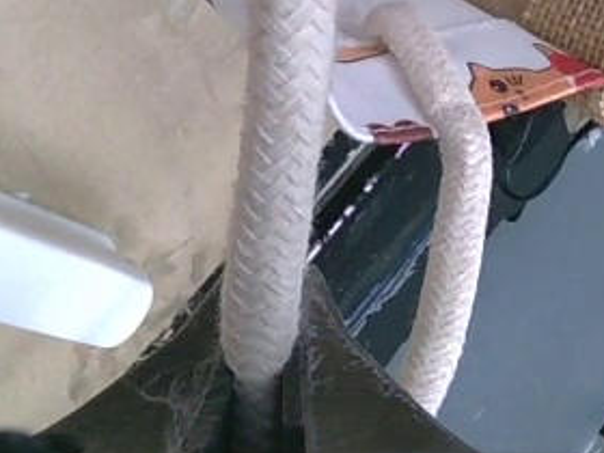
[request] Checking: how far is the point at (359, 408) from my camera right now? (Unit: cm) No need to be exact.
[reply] 9cm
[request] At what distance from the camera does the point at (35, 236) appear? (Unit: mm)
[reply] 244mm
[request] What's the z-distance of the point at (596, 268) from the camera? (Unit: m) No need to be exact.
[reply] 0.63m
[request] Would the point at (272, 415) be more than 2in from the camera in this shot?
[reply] Yes
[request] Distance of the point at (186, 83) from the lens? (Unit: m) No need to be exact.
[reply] 0.30m
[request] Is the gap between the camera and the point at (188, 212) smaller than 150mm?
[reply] No
